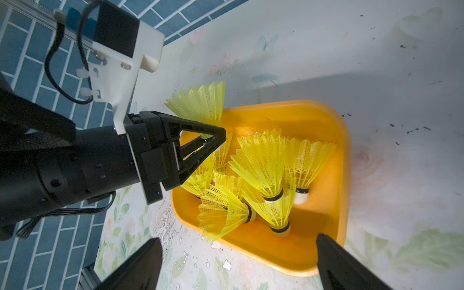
Would the hand remain short of the shuttlecock at (201, 103) following a 300 millimeters forward move along its axis? True or false?
False.
left/right + up/down from the gripper's centerline to the shuttlecock at (201, 103)
[millimeters]
Left 43 millimeters / up 45 millimeters.
